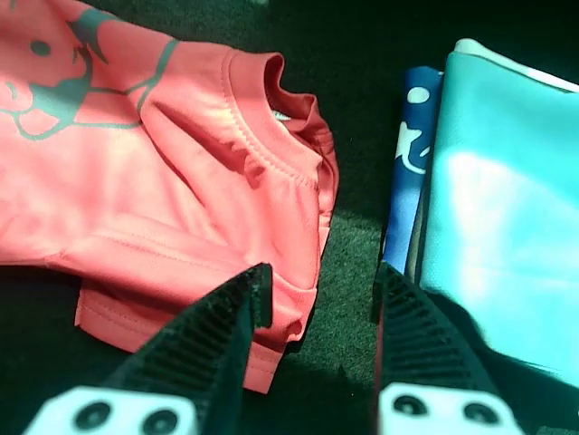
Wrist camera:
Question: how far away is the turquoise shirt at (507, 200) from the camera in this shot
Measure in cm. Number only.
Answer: 18.6

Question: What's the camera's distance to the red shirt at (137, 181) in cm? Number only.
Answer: 22.3

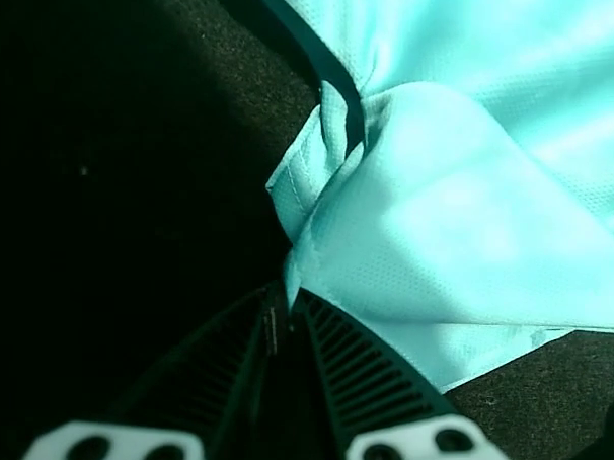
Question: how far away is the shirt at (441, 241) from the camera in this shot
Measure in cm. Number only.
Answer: 15.1

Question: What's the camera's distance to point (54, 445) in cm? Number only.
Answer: 7.2

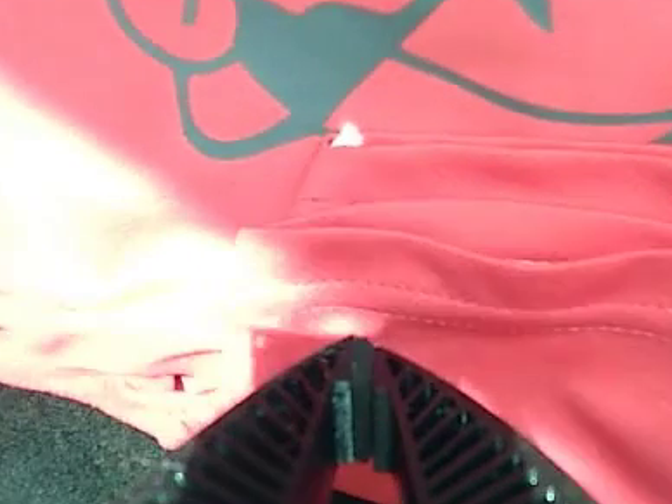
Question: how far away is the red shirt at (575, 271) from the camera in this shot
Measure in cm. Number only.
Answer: 15.0

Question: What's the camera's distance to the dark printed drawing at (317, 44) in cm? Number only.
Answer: 15.3

